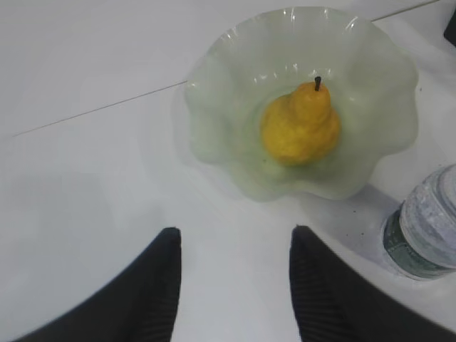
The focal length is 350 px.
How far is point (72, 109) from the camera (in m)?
0.454
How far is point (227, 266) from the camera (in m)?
0.332
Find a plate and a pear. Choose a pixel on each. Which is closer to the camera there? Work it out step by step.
Plate: at (235, 93), depth: about 39.8 cm
Pear: at (299, 128), depth: about 30.9 cm
Comparison: 30.9 < 39.8
Answer: pear
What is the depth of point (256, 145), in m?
0.378
